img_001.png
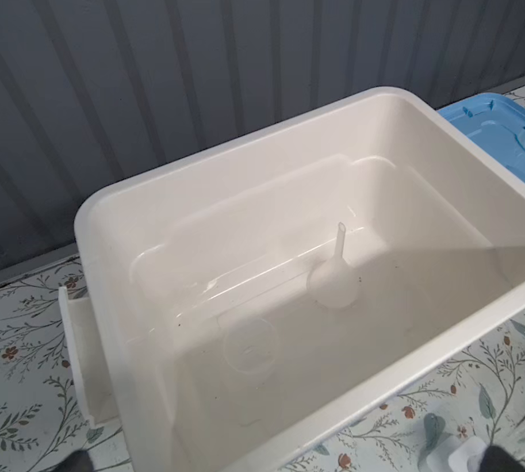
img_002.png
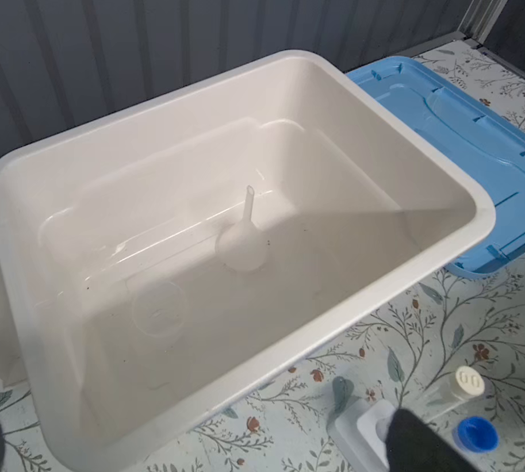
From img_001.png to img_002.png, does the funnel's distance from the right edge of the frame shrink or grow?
grow
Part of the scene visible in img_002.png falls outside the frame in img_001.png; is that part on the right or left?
right
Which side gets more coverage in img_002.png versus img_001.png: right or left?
right
